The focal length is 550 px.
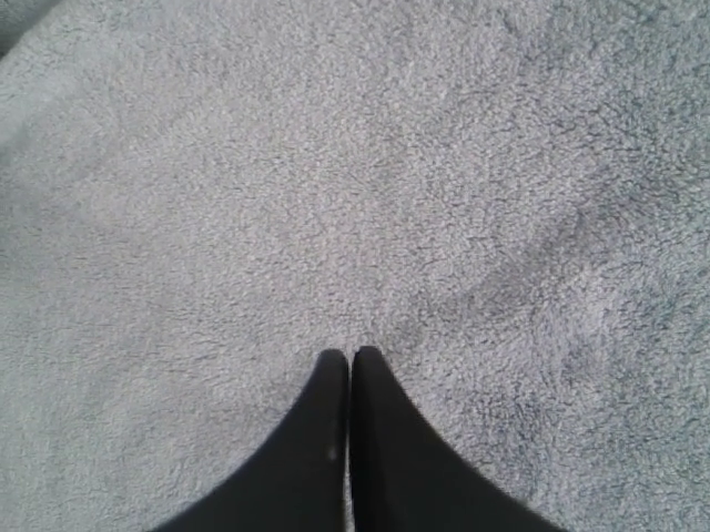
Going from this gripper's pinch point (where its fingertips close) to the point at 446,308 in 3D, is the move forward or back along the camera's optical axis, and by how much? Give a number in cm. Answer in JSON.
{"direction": "forward", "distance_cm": 5.1}

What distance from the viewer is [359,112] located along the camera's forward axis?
17.8 cm

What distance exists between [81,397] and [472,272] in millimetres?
163

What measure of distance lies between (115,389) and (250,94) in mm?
125

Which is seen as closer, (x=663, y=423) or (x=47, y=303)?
(x=663, y=423)

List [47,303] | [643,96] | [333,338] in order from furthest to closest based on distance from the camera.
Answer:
1. [47,303]
2. [333,338]
3. [643,96]

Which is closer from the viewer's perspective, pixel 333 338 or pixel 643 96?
pixel 643 96

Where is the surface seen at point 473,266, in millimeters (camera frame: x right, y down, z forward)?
(37, 7, 169)

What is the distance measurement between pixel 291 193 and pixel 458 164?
0.057m

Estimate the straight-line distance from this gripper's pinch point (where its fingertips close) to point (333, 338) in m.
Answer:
0.065

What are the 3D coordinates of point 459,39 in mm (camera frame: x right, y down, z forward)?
(32, -62, 166)

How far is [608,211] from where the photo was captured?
0.512ft

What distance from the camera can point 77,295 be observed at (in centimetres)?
21.8

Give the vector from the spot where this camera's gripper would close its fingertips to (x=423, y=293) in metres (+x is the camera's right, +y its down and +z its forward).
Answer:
(0.023, -0.016, 0.054)

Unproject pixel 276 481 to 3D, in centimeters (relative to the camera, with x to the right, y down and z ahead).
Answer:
(-1.0, 3.0, 6.9)

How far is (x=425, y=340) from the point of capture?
174mm

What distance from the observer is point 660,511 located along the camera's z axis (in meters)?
0.156

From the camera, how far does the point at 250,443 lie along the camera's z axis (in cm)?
19.7

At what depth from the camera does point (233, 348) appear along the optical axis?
0.646ft

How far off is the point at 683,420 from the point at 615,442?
1.9 cm

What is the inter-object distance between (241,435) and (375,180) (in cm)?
10.4

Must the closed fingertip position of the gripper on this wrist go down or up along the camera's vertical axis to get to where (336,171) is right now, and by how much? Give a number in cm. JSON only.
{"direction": "up", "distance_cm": 5.6}

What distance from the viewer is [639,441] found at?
0.513 feet

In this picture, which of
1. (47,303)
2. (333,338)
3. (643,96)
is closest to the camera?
(643,96)

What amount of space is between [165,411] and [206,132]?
0.106m

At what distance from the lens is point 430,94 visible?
170mm

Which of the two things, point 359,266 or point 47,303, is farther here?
point 47,303
